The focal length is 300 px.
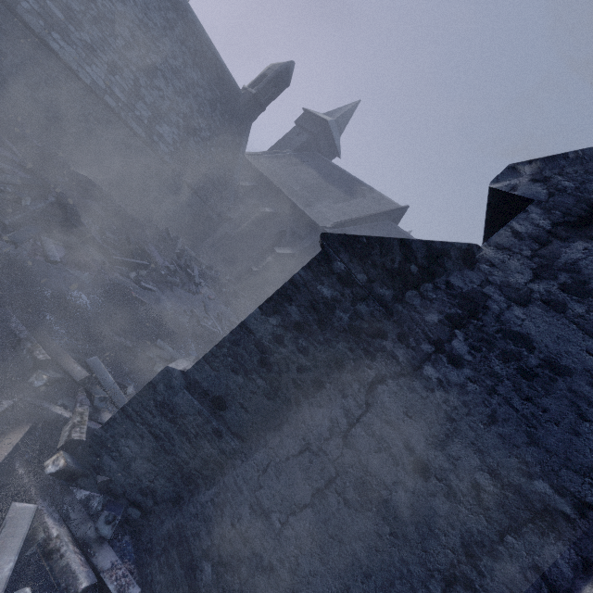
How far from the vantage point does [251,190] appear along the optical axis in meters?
24.6

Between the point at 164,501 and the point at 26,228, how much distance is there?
22.7 feet

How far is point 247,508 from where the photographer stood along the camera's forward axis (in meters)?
3.39

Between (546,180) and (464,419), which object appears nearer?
(464,419)

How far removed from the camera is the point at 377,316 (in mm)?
3586

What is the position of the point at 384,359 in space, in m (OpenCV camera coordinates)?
(1.02, 0.73, 3.42)

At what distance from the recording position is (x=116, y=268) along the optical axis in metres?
8.96

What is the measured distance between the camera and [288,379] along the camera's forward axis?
3.67m

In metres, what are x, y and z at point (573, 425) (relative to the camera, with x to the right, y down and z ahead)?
(2.36, 1.10, 2.53)

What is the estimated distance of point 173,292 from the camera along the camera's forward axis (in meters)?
11.6

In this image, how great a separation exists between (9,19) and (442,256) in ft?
49.1

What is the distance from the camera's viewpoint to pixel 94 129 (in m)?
12.2

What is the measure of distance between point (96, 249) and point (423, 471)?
9.60 m

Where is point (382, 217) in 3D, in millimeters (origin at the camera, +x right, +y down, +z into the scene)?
(6287, -5811, 21750)

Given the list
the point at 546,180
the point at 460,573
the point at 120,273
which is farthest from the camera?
the point at 120,273

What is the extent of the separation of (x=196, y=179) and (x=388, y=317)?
14.8 metres

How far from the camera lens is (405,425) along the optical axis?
307 cm

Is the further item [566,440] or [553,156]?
[553,156]

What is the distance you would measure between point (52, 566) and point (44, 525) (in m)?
0.41

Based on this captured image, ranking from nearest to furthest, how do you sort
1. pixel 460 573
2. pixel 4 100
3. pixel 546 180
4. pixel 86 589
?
pixel 460 573
pixel 86 589
pixel 546 180
pixel 4 100

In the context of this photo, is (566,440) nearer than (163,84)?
Yes

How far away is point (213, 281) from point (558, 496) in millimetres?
15489

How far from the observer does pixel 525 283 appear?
313 centimetres
